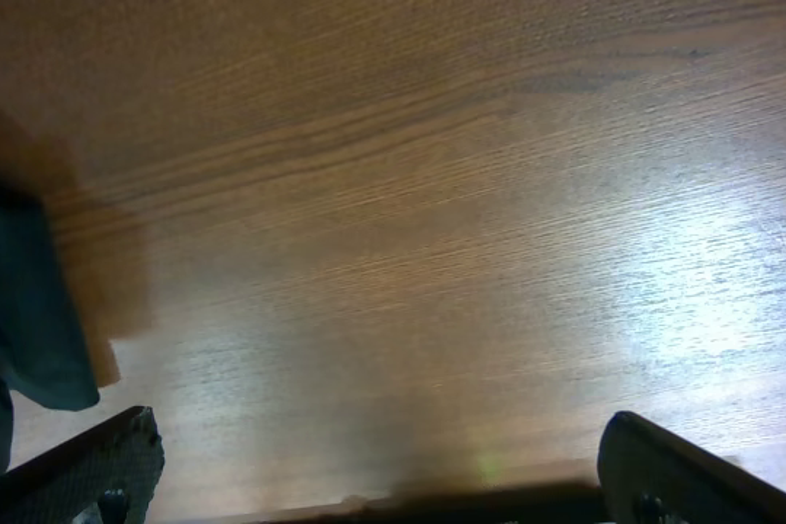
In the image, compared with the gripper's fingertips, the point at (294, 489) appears lower.
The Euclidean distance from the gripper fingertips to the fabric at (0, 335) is 36cm.
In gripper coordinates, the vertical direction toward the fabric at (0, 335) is down.
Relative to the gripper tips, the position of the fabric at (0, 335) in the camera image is higher.
